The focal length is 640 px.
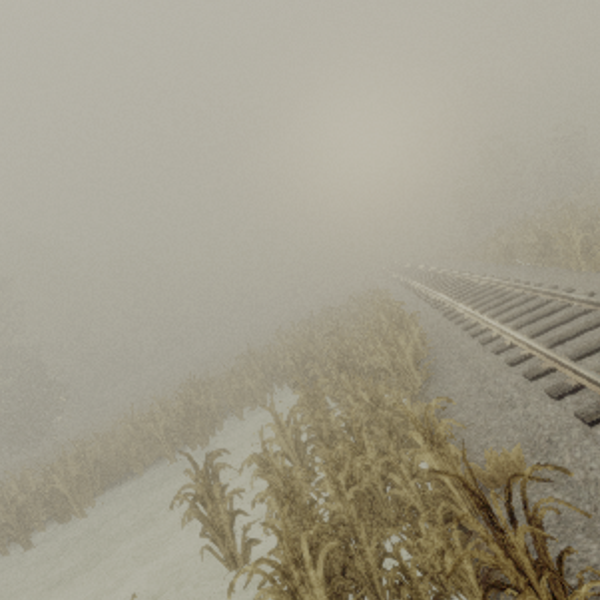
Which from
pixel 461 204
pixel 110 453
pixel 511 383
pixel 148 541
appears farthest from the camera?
pixel 461 204

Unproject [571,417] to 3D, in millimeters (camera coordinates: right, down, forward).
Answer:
(3195, 1369, 7323)

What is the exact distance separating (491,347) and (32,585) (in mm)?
11484

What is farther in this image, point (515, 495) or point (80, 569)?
point (80, 569)

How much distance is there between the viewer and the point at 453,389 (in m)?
11.4

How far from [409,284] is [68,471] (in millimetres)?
22094

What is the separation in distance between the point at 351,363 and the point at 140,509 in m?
6.84

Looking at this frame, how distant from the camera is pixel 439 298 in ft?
75.3

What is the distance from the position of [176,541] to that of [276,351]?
488 inches

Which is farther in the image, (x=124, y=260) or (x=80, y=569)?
(x=124, y=260)

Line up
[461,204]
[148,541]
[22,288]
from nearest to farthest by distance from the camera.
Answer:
[148,541], [461,204], [22,288]

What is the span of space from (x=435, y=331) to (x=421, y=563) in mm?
11855

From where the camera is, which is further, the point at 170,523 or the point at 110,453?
the point at 110,453

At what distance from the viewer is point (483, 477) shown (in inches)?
273

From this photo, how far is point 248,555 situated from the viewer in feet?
32.0

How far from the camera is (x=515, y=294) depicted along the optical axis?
54.4ft

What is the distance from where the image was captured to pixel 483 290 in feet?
65.6

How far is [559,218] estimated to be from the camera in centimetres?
2592

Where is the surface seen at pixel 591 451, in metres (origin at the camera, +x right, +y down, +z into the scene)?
(2.96, 1.53, 6.33)
